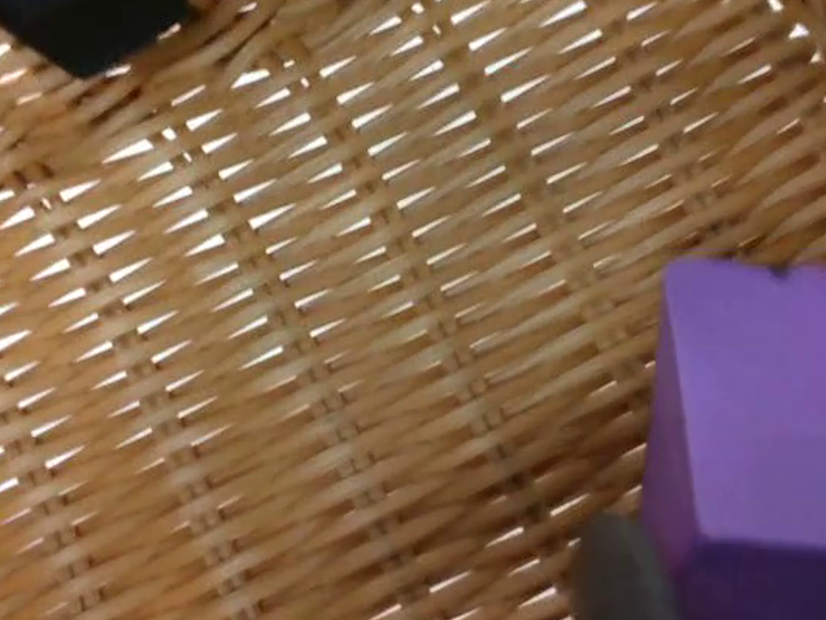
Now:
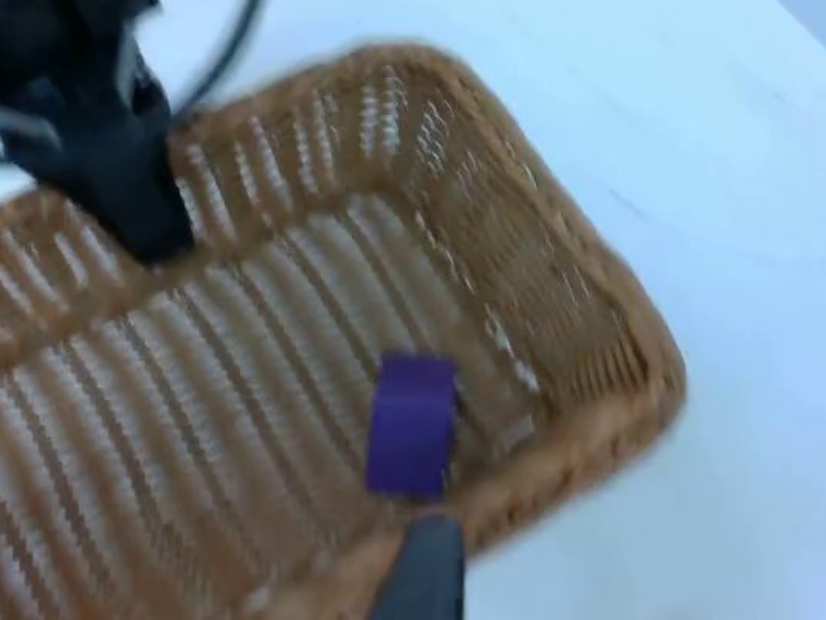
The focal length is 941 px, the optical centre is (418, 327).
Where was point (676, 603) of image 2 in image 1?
out of view
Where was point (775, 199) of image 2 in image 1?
out of view
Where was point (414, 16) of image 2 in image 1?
out of view
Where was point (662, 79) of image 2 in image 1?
out of view
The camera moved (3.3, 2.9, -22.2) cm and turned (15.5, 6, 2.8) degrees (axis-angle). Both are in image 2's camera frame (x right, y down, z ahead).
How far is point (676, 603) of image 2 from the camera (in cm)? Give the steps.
Match in image 1: out of view, so can't triangulate
Depth ~ 45.2 cm
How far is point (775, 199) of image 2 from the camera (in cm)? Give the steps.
Match in image 1: out of view, so can't triangulate
Depth ~ 56.3 cm
